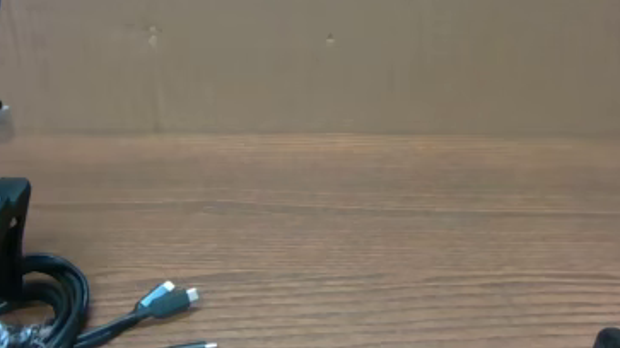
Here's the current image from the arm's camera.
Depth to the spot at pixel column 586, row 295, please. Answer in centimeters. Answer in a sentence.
The camera is separated from the spot at pixel column 586, row 295 by 38.9 cm.
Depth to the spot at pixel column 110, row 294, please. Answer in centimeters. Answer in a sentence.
The camera is separated from the spot at pixel column 110, row 294 by 39.4 cm.
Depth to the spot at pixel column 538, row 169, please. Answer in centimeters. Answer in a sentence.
The camera is separated from the spot at pixel column 538, row 169 by 55.8 cm.
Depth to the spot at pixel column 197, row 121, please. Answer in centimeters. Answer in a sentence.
The camera is separated from the spot at pixel column 197, row 121 by 64.0 cm.
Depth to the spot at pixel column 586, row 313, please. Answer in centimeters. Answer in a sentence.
The camera is separated from the spot at pixel column 586, row 313 by 37.3 cm.
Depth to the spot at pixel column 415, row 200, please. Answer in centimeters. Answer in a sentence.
The camera is separated from the spot at pixel column 415, row 200 by 50.4 cm.
